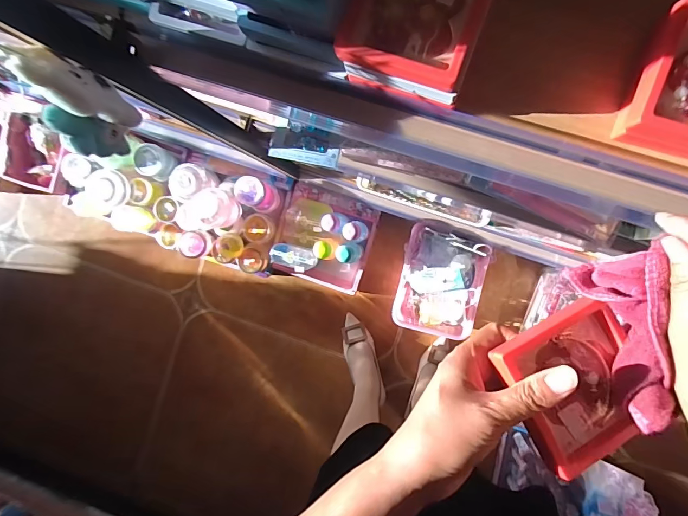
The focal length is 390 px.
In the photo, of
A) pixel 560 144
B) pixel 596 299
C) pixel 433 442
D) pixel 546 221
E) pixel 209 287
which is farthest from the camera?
pixel 209 287

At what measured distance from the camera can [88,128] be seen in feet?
1.212

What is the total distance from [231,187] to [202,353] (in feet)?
1.630

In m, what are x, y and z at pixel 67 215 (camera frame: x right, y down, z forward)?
(-0.818, -0.125, 1.187)

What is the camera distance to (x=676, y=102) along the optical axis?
26.8 cm

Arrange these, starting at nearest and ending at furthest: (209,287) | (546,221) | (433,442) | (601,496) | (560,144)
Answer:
(433,442) < (560,144) < (546,221) < (601,496) < (209,287)

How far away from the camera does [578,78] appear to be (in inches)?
12.35

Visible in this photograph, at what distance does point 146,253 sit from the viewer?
1135 mm

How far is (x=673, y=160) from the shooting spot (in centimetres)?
29.9

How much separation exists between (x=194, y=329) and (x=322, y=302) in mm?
381

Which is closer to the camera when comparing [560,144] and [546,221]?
[560,144]

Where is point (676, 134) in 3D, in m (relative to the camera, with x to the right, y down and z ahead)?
(0.235, -0.087, 0.267)

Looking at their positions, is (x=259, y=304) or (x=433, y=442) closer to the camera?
(x=433, y=442)

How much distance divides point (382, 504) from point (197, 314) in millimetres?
1013

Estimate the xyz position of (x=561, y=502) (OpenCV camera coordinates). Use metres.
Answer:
(0.514, 0.579, 0.903)

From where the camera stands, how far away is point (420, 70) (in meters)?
0.268

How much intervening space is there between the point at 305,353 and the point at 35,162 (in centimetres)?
89.9

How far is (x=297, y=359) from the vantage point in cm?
113.8

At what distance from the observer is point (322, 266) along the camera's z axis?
1.069 meters

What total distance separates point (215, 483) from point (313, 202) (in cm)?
84.2

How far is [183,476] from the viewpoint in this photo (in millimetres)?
1141

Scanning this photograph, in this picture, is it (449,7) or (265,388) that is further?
(265,388)

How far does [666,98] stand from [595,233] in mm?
296
